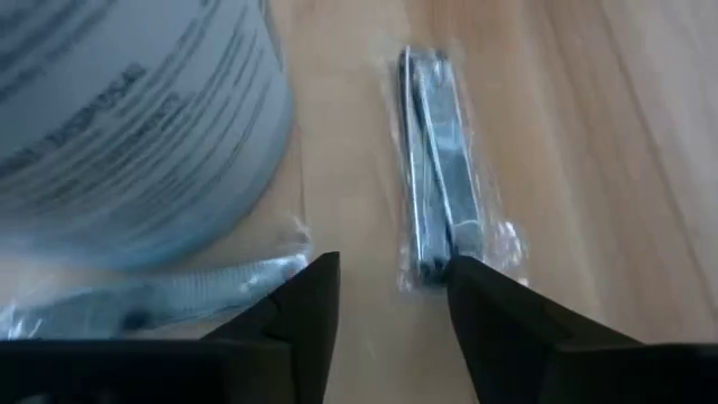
Range to pixel (357, 205)? (Unit: m) Round it. 0.12 metres
Guess how far pixel (596, 170) is from the lens. (Unit: m) Round it. 0.12 metres
How much distance separates the camera from pixel (230, 200)? (Unit: m) Round it. 0.10 metres
Depth-wise, pixel (110, 311) or pixel (687, 55): which comes first? pixel (110, 311)
